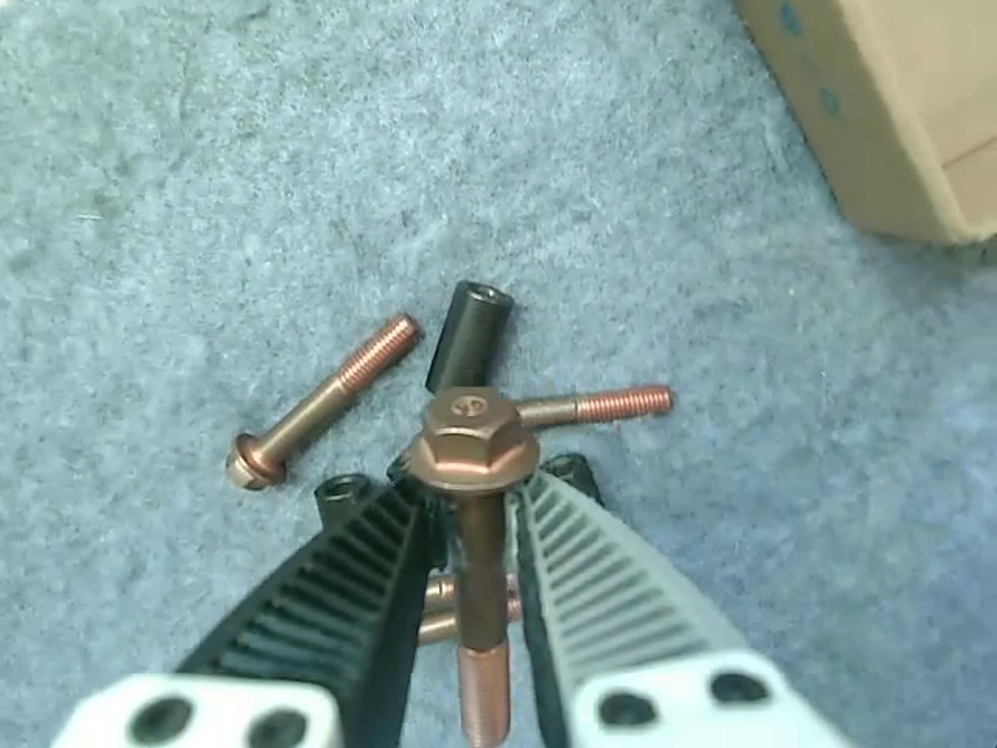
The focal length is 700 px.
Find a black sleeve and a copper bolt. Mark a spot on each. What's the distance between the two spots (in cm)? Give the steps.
Black sleeve: at (468, 334), depth ≈ 20.3 cm
Copper bolt: at (479, 443), depth ≈ 10.4 cm
Offset in the image plane ≈ 2.3 cm
Depth offset = 20.3 - 10.4 = 9.9 cm
Total distance = √(offset in the image plane² + depth offset²) = √(2.3² + 9.9²) = 10.2 cm
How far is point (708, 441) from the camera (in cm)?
22.2
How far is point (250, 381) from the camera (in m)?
0.226
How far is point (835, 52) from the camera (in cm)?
15.1
